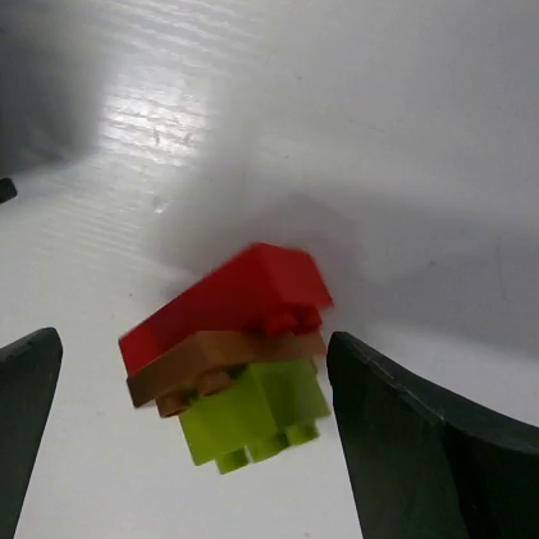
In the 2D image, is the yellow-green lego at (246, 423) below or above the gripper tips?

The yellow-green lego at (246, 423) appears below the gripper tips in the 2D image.

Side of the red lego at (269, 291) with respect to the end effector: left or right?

Easy: right.

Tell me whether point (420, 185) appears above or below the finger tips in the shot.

In the shot, point (420, 185) is above the finger tips.

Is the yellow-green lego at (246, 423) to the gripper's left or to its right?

Right, that's it.

